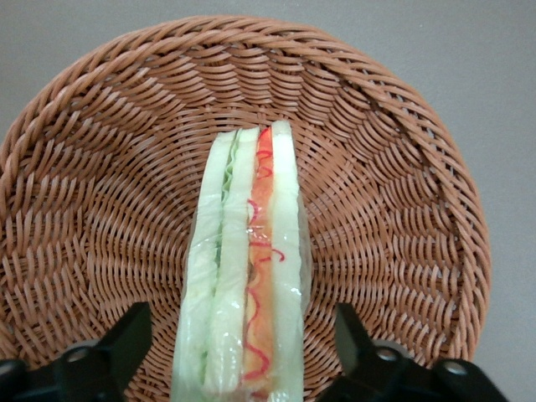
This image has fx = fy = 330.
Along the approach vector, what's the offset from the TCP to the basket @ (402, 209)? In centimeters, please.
About 5.1 cm along the axis.
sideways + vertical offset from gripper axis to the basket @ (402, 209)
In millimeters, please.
You'd move 97 mm to the right and 42 mm up.
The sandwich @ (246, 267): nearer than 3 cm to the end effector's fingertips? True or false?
False.
